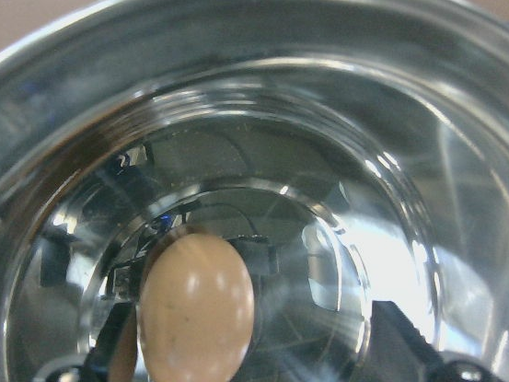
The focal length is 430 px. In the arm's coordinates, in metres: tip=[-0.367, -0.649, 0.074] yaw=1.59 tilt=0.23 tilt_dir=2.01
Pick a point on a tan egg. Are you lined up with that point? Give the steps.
Tan egg: at (196, 296)
Where the gripper would land: (238, 298)
Error right in the picture ≈ -0.018 m
Error up in the picture ≈ 0.001 m
Picture right, in the arm's axes = (cos(yaw), sin(yaw)) = (cos(1.59), sin(1.59)) = (-0.019, 1.000)
Picture up, in the arm's axes = (-sin(yaw), cos(yaw)) = (-1.000, -0.019)
Move = error right × picture right + error up × picture up = -0.018 × (-0.019, 1.000) + 0.001 × (-1.000, -0.019) = (-0.001, -0.018) m
Target = tip + move = (-0.367, -0.649) + (-0.001, -0.018) = (-0.368, -0.667) m
Length of the move = √((-0.001)² + (-0.018)²) = 0.018 m
Lined up (within 0.02 m)? 0.018 < 0.02, so yes
